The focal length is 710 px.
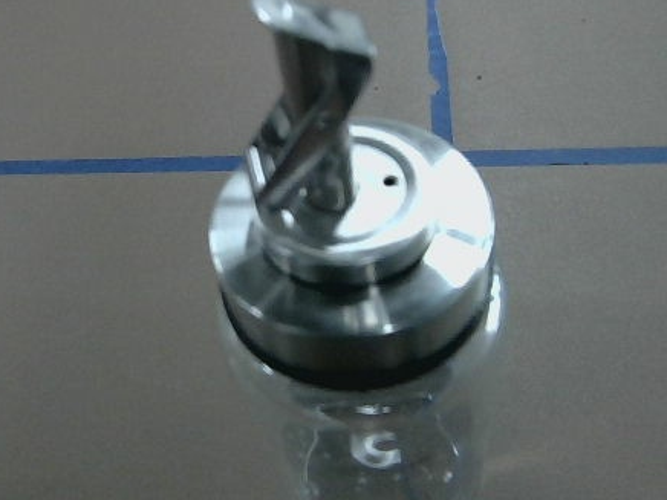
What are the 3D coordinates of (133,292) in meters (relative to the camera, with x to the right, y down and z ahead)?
(-0.091, 0.020, 0.319)

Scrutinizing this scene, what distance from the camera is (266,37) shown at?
414 millimetres

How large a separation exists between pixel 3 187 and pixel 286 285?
295 millimetres

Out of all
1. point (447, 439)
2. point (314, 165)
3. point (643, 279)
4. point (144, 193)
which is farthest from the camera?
point (144, 193)

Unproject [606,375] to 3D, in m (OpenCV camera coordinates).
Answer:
(0.104, 0.048, 0.283)

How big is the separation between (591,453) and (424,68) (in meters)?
0.21

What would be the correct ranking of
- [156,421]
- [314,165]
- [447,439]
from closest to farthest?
[314,165] → [447,439] → [156,421]

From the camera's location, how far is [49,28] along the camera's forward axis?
0.44 metres

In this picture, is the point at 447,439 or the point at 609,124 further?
the point at 609,124

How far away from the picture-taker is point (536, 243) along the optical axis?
1.046ft

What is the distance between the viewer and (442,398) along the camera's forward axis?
0.449ft

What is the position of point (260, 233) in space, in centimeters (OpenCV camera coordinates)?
(-1.3, -0.3, 12.3)

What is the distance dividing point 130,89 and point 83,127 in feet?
0.12

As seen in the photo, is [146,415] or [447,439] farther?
[146,415]

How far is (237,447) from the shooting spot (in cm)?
27.6

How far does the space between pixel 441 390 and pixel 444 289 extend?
0.02m

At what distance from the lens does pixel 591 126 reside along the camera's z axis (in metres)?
0.35

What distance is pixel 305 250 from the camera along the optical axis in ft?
0.38

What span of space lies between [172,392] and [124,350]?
3.1 centimetres

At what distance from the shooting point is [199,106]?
38.5 cm

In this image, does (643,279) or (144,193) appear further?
(144,193)

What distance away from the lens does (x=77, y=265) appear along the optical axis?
33.0cm

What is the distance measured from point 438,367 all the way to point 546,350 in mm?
176
